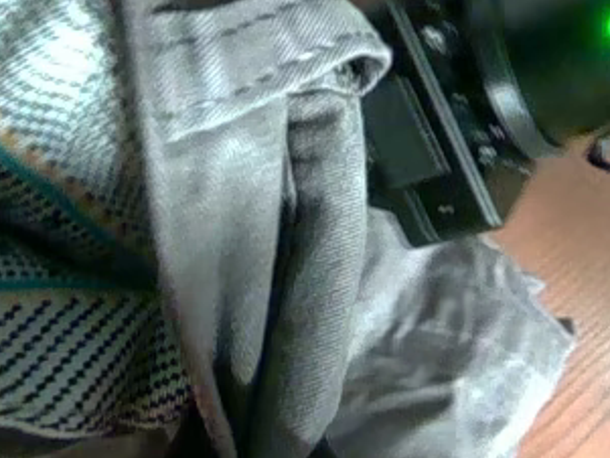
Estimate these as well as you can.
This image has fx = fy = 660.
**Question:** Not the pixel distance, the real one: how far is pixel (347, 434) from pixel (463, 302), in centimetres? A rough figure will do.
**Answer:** around 7cm

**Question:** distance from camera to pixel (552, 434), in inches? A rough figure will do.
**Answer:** around 13in

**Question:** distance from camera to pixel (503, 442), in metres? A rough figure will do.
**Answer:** around 0.25m

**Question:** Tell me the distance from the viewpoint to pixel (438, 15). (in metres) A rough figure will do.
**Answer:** around 0.17m

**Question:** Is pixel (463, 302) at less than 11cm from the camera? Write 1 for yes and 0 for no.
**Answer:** 0

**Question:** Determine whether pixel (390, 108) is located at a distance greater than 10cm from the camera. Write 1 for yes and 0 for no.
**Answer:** 1

